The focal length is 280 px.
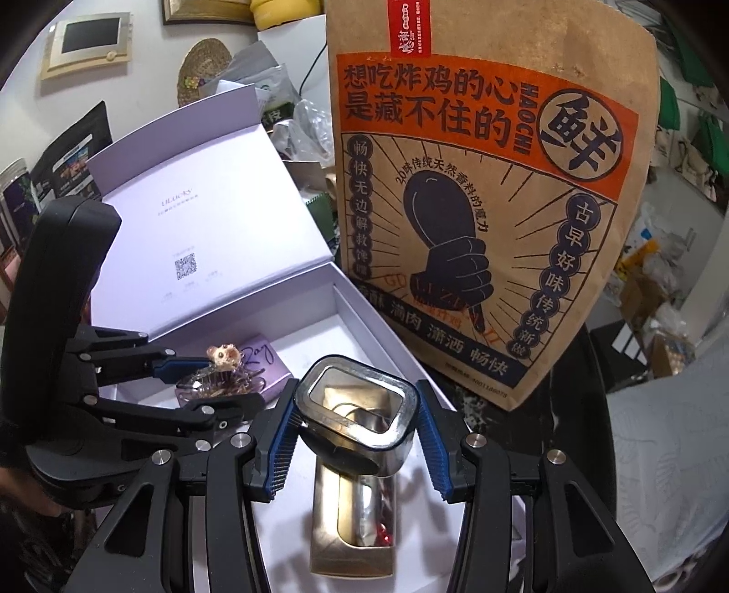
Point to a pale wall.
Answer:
(151, 91)

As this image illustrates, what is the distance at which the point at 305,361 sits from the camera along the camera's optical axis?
215 millimetres

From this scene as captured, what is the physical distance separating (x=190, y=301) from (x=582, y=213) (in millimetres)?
238

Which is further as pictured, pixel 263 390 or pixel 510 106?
pixel 263 390

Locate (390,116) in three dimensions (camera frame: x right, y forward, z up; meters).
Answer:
(0.015, 0.110, 0.093)

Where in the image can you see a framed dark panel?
(86, 44)

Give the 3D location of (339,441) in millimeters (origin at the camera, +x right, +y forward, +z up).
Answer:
(-7, 88, -44)

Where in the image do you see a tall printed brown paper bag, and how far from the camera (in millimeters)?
[479, 205], 111 millimeters

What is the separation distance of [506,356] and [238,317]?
186mm

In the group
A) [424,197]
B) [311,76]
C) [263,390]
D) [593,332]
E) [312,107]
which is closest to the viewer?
[424,197]

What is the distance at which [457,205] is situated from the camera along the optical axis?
119mm

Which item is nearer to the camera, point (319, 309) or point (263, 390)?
point (263, 390)

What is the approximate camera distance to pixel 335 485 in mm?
111

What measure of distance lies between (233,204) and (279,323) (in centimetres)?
11.4

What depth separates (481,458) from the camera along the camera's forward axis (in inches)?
2.60

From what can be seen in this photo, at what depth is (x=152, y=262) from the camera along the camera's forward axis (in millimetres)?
189

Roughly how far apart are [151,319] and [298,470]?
15.5cm

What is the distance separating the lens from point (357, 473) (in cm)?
10.0

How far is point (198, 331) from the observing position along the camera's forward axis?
0.187m

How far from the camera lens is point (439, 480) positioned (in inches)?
2.69
